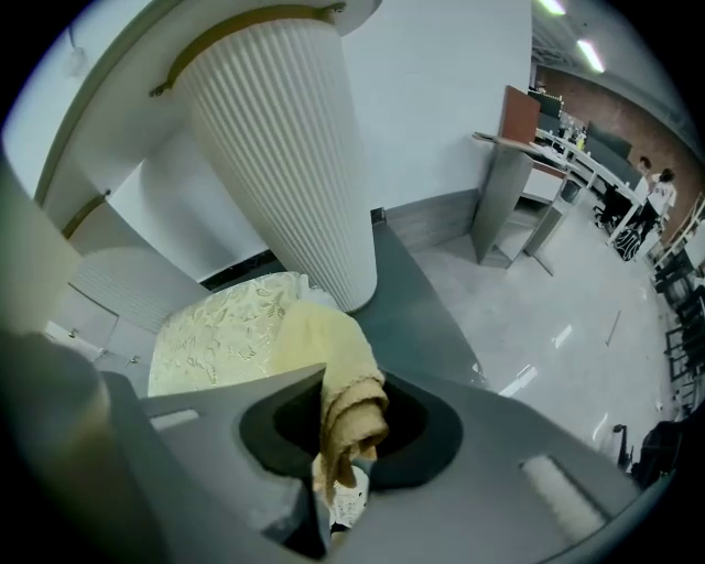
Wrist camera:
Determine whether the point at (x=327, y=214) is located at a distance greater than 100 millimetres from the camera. yes
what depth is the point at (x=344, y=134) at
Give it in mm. 196 millimetres
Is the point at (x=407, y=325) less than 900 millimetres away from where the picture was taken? yes
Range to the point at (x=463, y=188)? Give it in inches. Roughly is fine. 32 inches
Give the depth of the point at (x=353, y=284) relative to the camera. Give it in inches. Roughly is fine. 19 inches
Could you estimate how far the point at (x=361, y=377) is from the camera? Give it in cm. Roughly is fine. 8 centimetres
